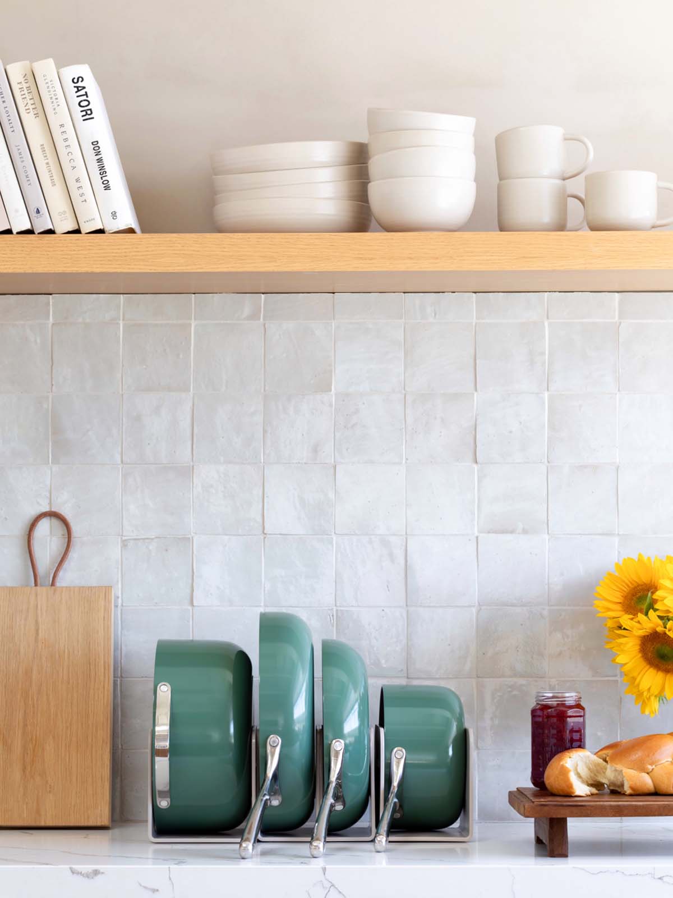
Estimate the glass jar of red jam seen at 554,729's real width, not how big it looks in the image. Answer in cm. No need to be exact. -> Probably around 8 centimetres.
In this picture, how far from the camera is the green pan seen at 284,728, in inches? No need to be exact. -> The depth is 79 inches.
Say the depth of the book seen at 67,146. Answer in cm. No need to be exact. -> It's about 205 centimetres away.
